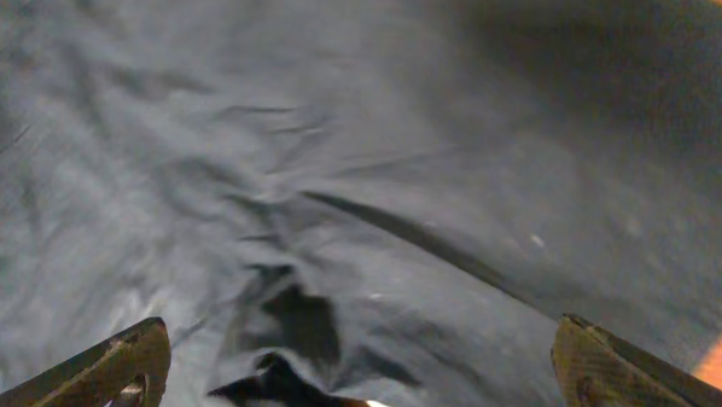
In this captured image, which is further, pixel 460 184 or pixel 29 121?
pixel 29 121

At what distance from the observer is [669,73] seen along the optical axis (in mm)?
215

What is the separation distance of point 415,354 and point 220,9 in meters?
0.260

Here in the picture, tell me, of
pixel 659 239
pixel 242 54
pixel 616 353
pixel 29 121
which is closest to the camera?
pixel 616 353

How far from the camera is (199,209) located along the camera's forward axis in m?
0.269

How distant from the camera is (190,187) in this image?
10.61 inches

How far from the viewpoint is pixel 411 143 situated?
0.793ft

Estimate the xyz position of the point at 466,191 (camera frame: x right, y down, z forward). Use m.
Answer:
(0.064, -0.007, 0.237)

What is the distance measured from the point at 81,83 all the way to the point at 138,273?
0.144m

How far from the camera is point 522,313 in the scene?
0.234 m

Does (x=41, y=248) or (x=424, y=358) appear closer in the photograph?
(x=424, y=358)

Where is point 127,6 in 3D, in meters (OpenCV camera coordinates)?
(-0.165, -0.139, 0.272)

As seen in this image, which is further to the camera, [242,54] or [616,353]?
[242,54]

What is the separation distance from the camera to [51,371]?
68mm

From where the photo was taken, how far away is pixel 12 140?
29.4 cm

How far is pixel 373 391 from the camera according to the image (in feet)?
0.822

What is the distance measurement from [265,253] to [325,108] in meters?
0.103

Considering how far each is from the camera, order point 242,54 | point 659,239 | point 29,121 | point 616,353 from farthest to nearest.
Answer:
point 29,121, point 242,54, point 659,239, point 616,353

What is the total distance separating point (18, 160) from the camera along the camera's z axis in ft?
0.965

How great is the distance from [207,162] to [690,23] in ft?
0.974

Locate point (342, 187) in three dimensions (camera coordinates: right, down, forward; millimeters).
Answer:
(-12, -10, 250)

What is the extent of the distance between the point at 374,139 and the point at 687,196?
0.585ft

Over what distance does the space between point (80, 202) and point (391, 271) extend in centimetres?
23.5
